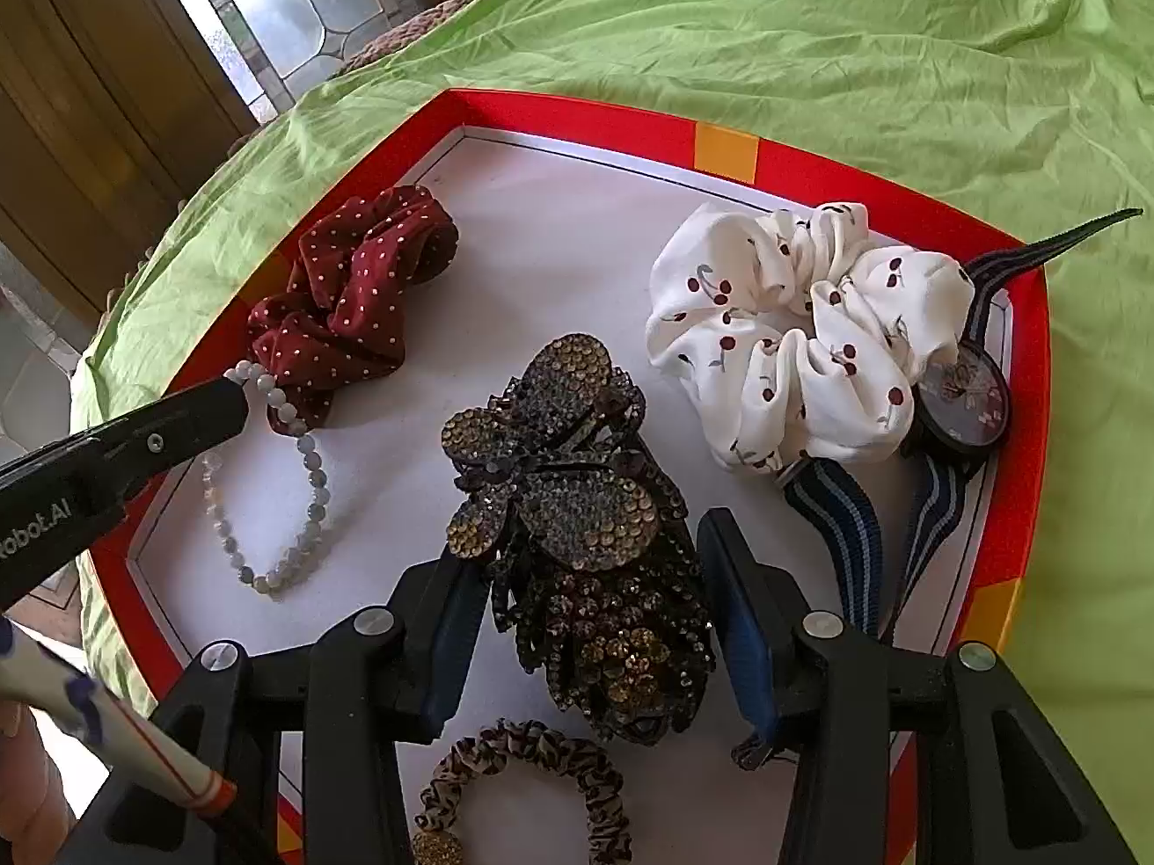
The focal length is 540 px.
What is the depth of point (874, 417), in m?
0.100
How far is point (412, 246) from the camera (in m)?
0.157
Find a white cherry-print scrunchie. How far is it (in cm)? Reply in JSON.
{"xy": [789, 336], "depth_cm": 11.8}
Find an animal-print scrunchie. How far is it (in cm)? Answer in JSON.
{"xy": [521, 819], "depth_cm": 9.8}
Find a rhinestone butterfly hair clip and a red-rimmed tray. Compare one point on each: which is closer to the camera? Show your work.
Rhinestone butterfly hair clip: at (569, 476), depth ≈ 9.5 cm
Red-rimmed tray: at (569, 112), depth ≈ 20.6 cm
Depths: 9.5 < 20.6
Closer: rhinestone butterfly hair clip
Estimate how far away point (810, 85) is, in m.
0.232
